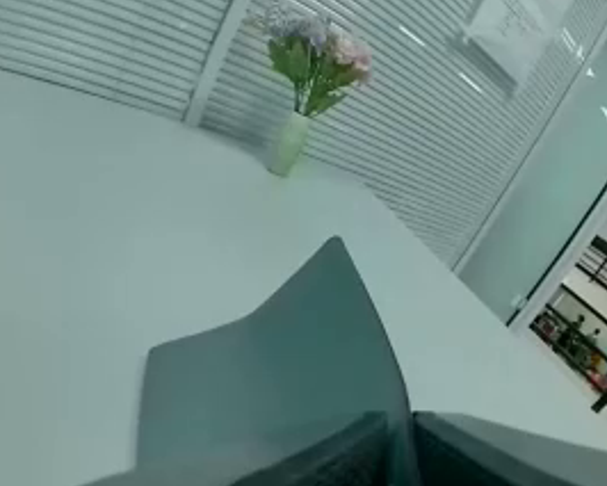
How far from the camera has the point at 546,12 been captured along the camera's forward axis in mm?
751

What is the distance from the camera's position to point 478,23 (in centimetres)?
75.1

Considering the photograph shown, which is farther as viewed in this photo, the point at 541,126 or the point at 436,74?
the point at 541,126

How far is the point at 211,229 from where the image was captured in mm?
410

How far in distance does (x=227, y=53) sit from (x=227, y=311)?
611 millimetres

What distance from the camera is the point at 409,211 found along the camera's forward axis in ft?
3.48

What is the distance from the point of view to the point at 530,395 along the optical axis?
33.3 centimetres

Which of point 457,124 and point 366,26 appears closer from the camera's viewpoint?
point 366,26

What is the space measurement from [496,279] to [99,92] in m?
1.72

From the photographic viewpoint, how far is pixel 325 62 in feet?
1.83

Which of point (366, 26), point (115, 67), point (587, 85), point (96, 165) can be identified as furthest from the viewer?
point (587, 85)

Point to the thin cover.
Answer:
[274,366]

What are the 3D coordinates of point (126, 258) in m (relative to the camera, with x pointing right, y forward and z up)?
(-0.159, 0.306, -0.014)

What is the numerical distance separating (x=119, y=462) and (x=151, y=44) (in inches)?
28.79

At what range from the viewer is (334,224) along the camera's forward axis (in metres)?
0.57

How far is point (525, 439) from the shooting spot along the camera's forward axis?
7.0 cm

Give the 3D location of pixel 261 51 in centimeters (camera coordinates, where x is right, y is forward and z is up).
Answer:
(-10.7, 70.8, 41.6)

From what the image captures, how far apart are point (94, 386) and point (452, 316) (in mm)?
423
